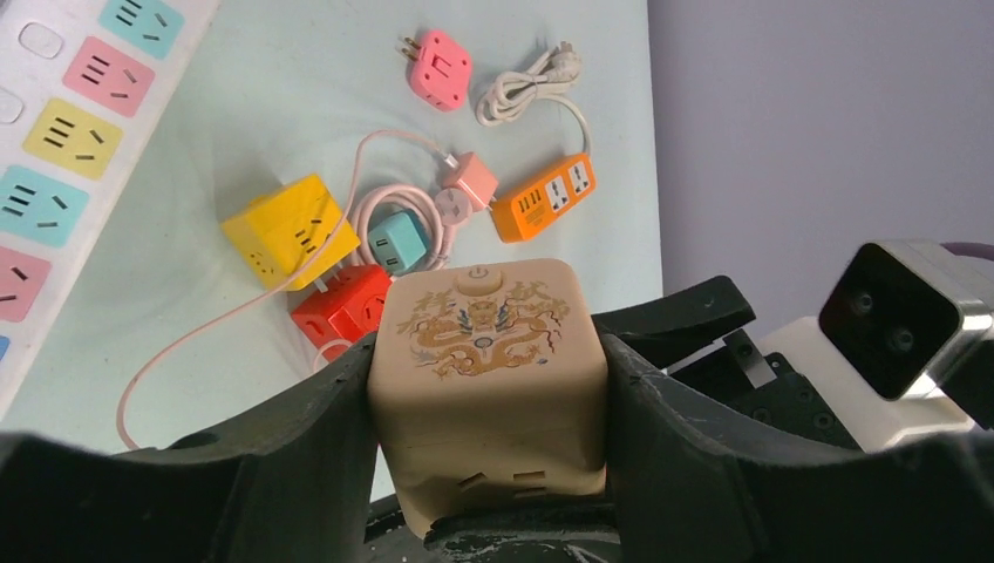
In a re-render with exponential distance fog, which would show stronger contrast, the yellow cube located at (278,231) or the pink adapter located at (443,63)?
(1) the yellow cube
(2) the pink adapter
(1) the yellow cube
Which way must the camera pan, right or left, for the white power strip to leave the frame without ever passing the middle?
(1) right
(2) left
(1) right
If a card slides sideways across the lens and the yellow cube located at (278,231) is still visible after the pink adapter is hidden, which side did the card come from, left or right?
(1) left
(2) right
(2) right
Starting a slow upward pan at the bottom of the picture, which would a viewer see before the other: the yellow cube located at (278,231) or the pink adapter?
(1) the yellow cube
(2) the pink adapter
(1) the yellow cube
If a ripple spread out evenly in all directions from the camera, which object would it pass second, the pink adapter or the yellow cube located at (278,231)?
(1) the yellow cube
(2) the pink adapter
(2) the pink adapter
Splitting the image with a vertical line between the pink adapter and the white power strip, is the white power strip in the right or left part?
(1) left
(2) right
(1) left
